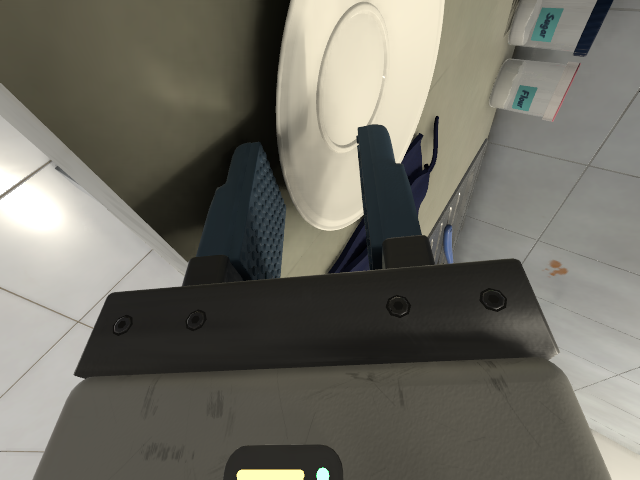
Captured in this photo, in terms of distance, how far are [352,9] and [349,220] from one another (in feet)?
0.337

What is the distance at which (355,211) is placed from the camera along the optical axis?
19.3 centimetres

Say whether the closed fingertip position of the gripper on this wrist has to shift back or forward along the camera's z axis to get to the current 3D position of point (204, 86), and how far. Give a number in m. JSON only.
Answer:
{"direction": "back", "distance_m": 0.027}

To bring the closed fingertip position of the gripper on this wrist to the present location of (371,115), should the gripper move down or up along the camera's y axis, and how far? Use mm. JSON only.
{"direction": "up", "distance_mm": 47}

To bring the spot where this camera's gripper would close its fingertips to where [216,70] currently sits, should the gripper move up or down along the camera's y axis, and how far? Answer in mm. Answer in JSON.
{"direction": "up", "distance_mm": 28}

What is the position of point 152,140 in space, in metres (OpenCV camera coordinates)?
(-0.050, -0.030, 0.095)

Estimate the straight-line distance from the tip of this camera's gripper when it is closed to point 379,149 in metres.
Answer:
0.034

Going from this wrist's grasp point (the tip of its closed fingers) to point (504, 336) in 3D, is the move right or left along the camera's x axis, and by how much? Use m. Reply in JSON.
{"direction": "right", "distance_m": 0.034}

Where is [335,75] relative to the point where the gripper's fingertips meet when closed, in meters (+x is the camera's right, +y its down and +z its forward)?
(0.008, -0.049, 0.017)

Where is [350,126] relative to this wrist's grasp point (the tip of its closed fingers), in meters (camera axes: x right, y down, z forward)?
(0.018, -0.035, 0.046)

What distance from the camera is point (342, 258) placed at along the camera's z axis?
0.802ft

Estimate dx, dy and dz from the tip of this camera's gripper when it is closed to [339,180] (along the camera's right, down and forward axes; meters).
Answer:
(0.012, -0.006, 0.048)

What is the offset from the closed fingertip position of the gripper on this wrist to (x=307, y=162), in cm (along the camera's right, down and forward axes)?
(-0.4, -0.7, 1.3)

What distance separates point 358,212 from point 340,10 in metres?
0.103

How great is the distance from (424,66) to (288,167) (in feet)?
0.443

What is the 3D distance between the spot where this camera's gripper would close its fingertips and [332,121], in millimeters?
44

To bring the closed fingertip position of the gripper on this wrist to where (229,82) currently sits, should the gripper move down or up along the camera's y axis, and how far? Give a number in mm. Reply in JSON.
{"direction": "up", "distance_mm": 27}

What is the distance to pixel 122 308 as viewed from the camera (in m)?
0.074

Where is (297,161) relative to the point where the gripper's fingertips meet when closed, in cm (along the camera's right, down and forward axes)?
(-0.8, -0.5, 0.1)

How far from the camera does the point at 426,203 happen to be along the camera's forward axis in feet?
1.414
